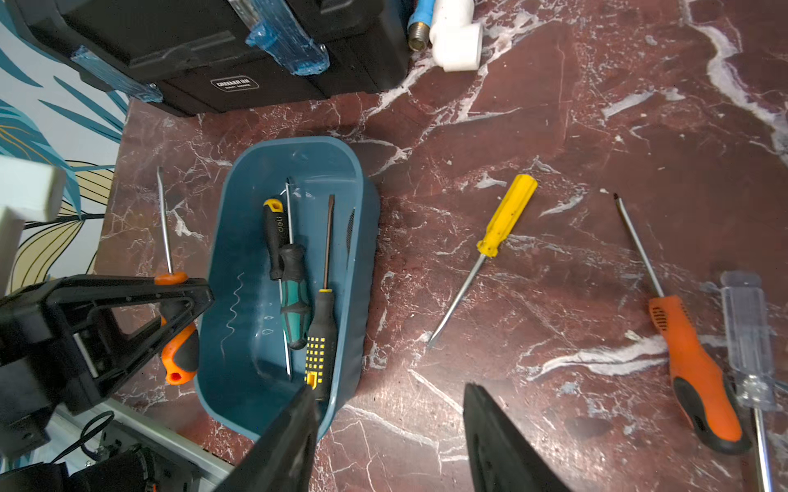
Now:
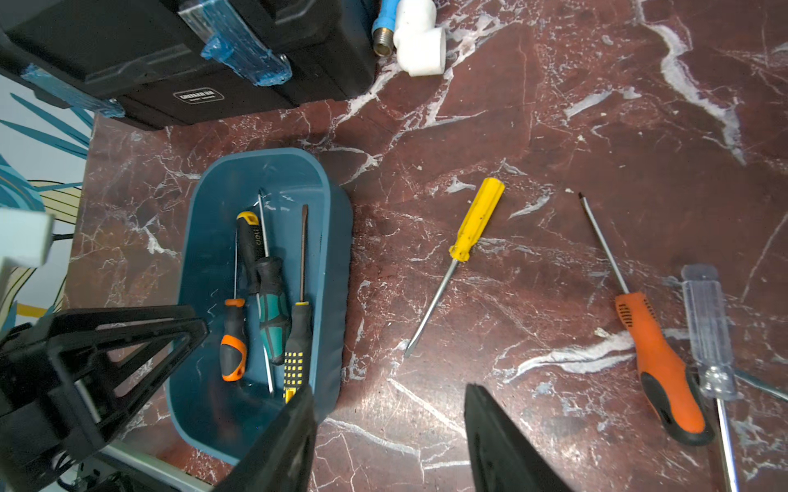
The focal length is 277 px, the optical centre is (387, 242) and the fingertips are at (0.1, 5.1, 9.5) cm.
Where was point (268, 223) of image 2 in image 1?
[293, 211]
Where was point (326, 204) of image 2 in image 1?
[358, 192]
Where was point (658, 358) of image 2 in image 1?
[693, 364]
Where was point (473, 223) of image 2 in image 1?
[504, 219]
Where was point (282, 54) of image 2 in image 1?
[322, 44]
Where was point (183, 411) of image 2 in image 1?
[208, 387]
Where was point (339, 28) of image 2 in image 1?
[380, 20]
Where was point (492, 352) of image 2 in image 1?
[516, 349]
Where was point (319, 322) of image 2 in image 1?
[346, 309]
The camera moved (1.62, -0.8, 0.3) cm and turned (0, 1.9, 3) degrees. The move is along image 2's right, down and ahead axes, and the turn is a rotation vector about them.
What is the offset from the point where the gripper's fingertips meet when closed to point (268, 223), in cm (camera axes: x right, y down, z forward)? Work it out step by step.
Same point in image 1: (293, 211)
Lens distortion: small, but non-square pixels can throw off triangulation
Estimated depth ≈ 31.5 cm
Right of the camera ≈ -13.5 cm
Down from the camera ≈ -2.0 cm
Offset = (right, down, depth) - fingertips = (-13.5, -2.0, 31.5) - (0.1, 5.1, 9.5) = (-13.6, -7.1, 22.0) cm
Between the fingers? no
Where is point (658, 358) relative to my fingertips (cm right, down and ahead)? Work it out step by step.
Same point in image 1: (693, 364)
Lens distortion: small
Without the rotation = (693, 364) rotated by (0, -1.9, -3) degrees = (679, 344)
Shift in x = 679 - 658 = 21 px
Pixels from centre = 679 - 387 = 292 px
Depth = (focal length · move right - pixels from centre · move ahead) / shift = (277 · 1.62 - 292 · 0.3) / 21 = (448.74 - 87.6) / 21 = 361.14 / 21 = 17.2 cm
Right of the camera ≈ 16.9 cm
Down from the camera ≈ 6.8 cm
Offset = (right, down, depth) - fingertips = (16.9, 6.8, 17.2) - (0.1, 5.1, 9.5) = (16.8, 1.7, 7.7) cm
Between the fingers? no
